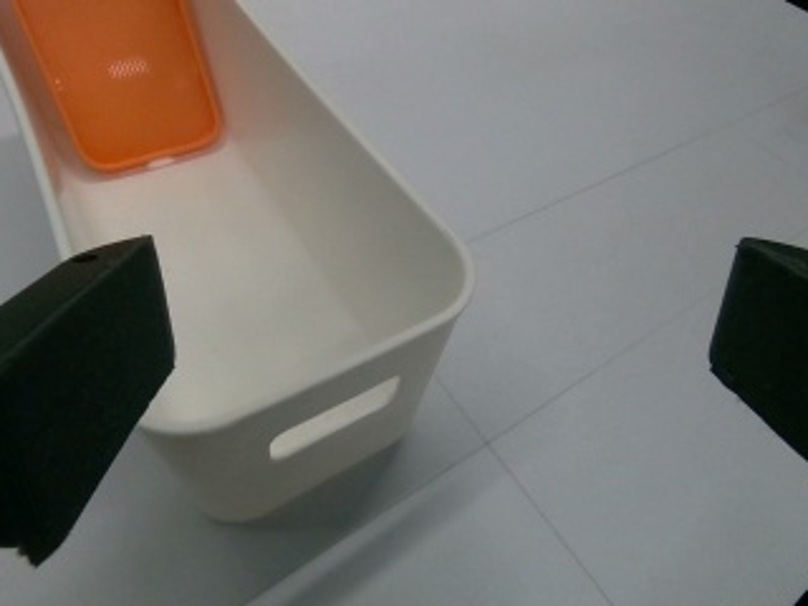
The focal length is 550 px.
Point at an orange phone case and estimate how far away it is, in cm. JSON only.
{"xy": [117, 49], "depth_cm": 27.3}
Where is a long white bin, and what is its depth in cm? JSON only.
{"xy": [319, 271], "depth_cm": 26.1}
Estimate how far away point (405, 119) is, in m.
0.350
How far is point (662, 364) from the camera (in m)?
0.257
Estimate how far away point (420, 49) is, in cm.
40.5
